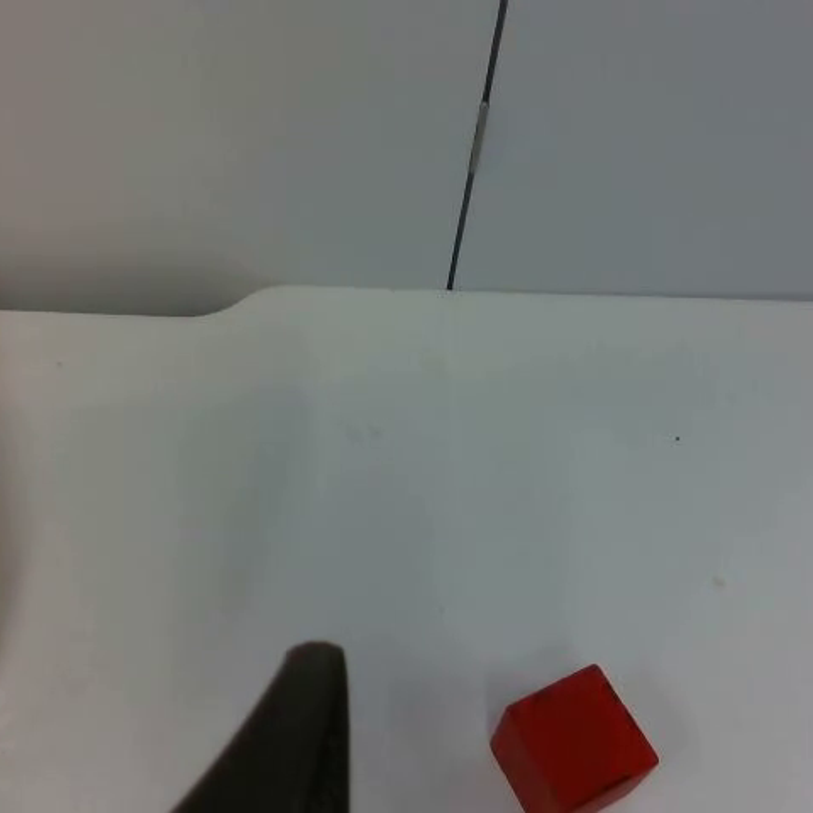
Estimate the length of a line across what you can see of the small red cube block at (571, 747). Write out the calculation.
Physical size ≈ 6.6 cm
Edge pixels: (509, 782), (631, 715)
Size in the image = √((631 - 509)² + (782 - 715)²) = 139 px
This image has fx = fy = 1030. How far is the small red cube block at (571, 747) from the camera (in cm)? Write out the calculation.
Depth = focal length · physical size / size in the image = 1030 · 6.6 / 139 = 48.9 cm
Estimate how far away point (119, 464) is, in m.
0.576
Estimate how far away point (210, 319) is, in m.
0.645
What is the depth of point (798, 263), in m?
0.671
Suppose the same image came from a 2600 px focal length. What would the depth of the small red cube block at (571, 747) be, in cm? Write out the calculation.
Depth = focal length · physical size / size in the image = 2600 · 6.6 / 139 = 123.5 cm
